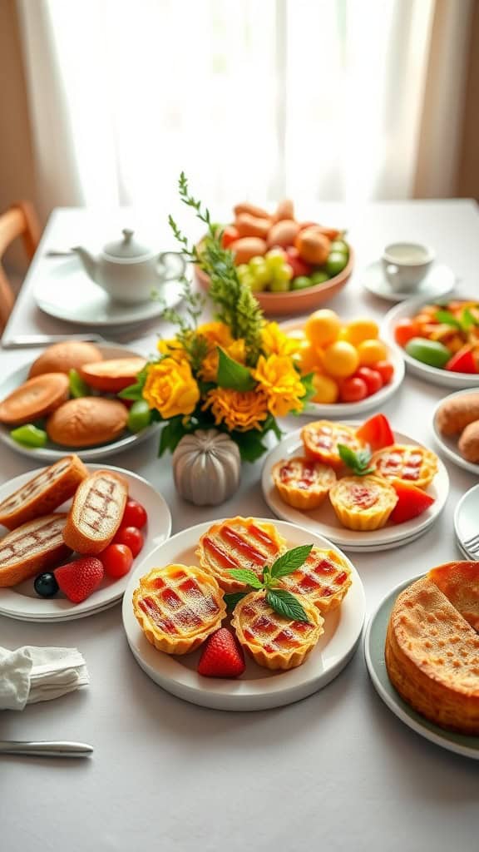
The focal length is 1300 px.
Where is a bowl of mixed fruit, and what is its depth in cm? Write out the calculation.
Position in the image: (285, 257)
Endpoints: (200, 244), (347, 279)
Span in the image = √((347 − 200)² + (279 − 244)²) = 151 px
Real span ≈ 26.1 cm
Distance from the camera = focal length × real span / span in the image = 1300 × 26.1 / 151 = 224.7 cm
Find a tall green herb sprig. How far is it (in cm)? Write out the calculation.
Position in the image: (220, 278)
Endpoints: (180, 175), (257, 359)
Span in the image = √((257 − 180)² + (359 − 175)²) = 199 px
Real span ≈ 27.4 cm
Distance from the camera = focal length × real span / span in the image = 1300 × 27.4 / 199 = 179.0 cm
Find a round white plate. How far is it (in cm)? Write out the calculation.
Position in the image: (254, 676)
Endpoints: (126, 634), (354, 646)
Span in the image = √((354 − 126)² + (646 − 634)²) = 228 px
Real span ≈ 27.6 cm
Distance from the camera = focal length × real span / span in the image = 1300 × 27.6 / 228 = 157.4 cm
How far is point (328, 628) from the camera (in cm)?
161.5
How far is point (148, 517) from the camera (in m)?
1.78
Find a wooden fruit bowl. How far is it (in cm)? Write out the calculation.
Position in the image: (295, 295)
Endpoints: (203, 289), (341, 289)
Span in the image = 341 − 203 = 138 px
Real span ≈ 23.3 cm
Distance from the camera = focal length × real span / span in the image = 1300 × 23.3 / 138 = 219.5 cm
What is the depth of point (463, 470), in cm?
186.8
